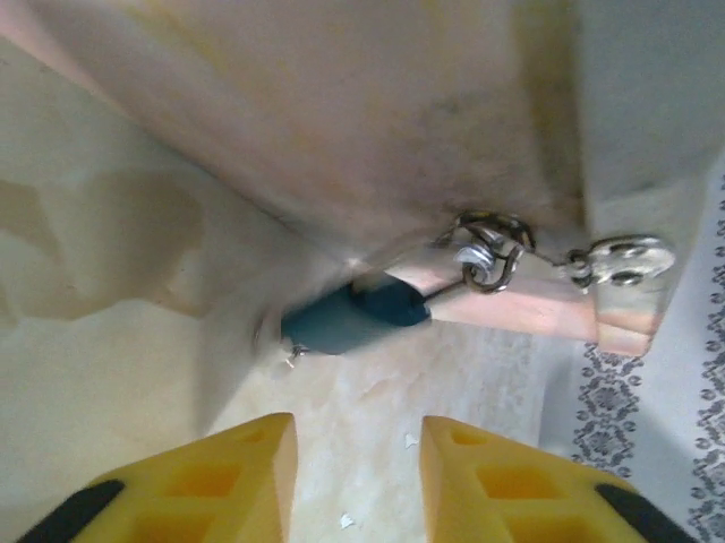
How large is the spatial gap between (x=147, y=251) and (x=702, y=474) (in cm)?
68.9

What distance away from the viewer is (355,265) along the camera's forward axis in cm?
14.0

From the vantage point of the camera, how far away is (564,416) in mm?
614

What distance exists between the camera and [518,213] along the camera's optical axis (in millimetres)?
69

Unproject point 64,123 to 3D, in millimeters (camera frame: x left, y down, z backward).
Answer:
(45, -24, -69)

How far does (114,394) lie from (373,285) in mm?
52

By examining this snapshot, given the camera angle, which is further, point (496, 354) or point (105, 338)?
point (496, 354)

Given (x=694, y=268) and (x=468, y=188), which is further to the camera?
(x=694, y=268)

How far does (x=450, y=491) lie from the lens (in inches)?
2.69

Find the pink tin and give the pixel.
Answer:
(340, 113)

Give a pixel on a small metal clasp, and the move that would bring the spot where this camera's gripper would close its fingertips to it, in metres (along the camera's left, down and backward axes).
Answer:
(617, 263), offset (-0.041, -0.036, 0.024)

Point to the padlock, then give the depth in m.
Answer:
[357, 317], 0.090 m

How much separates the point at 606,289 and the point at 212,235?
8.0 cm

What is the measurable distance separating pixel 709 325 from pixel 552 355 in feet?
0.620

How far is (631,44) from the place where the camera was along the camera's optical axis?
34 mm

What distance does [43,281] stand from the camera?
0.225 feet

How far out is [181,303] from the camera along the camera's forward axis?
90 mm

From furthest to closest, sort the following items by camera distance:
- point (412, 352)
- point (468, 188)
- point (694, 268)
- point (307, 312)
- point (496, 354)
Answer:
point (694, 268) → point (496, 354) → point (412, 352) → point (307, 312) → point (468, 188)

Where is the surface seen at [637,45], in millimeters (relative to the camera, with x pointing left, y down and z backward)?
(-22, -18, -34)

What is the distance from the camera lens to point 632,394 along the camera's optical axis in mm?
579
